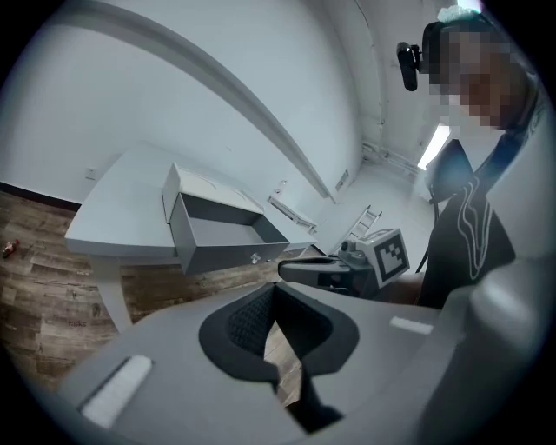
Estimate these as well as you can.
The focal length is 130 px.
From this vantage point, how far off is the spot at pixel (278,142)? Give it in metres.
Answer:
1.38 m
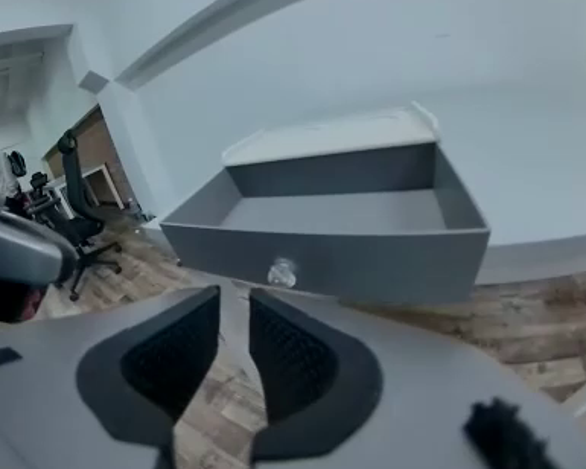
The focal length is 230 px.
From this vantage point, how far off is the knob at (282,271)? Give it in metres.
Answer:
0.16 m
